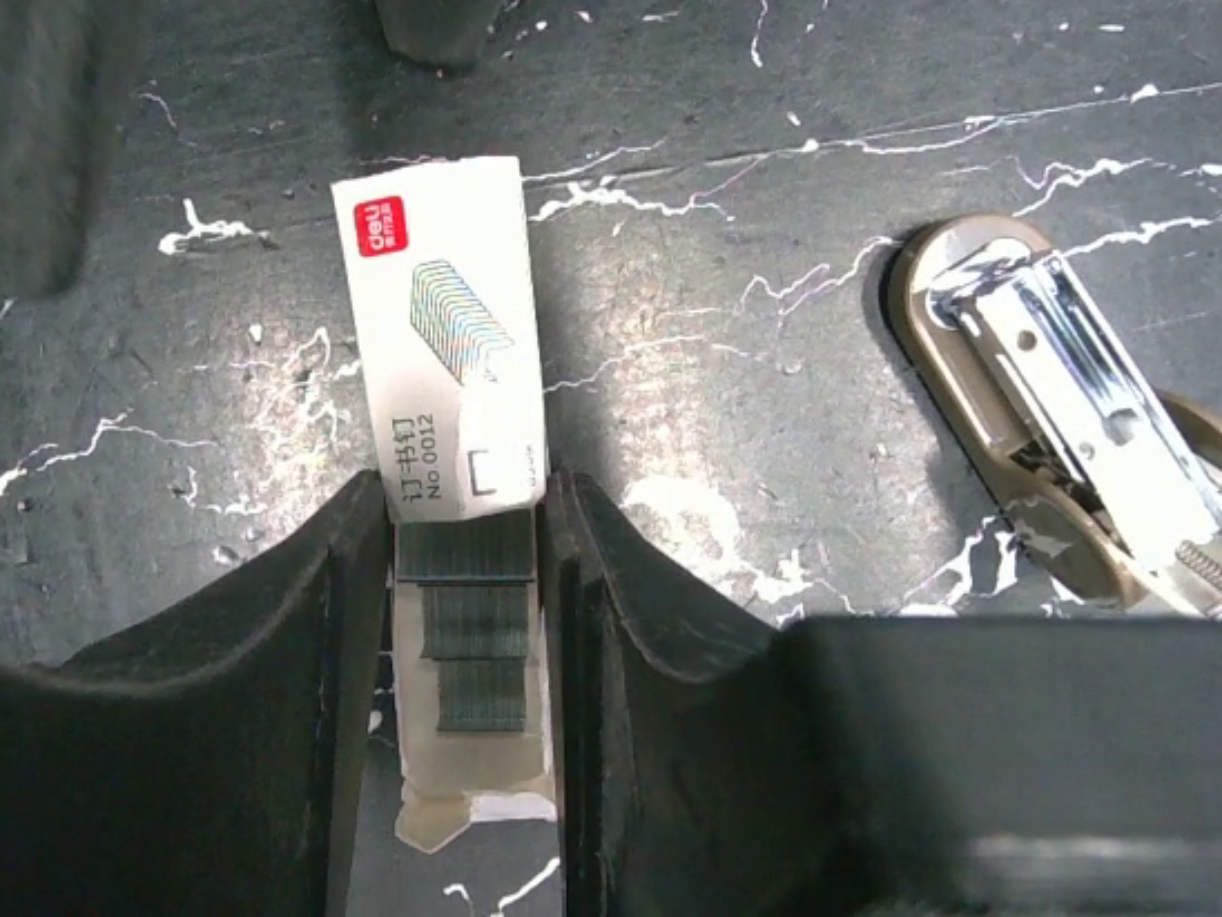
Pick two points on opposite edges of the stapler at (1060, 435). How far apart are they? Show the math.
True size ≈ 3.1 cm
Edge pixels: (995, 499), (1133, 364)
Size in pixels = √((1133 − 995)² + (499 − 364)²) = 193 px
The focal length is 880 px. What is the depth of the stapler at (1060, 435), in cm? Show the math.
Depth = focal length × true size / size in pixels = 880 × 3.1 / 193 = 14.1 cm
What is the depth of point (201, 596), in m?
0.090
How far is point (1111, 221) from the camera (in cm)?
15.2
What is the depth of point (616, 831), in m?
0.063
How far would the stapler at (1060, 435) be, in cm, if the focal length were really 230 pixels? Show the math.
Depth = focal length × true size / size in pixels = 230 × 3.1 / 193 = 3.7 cm
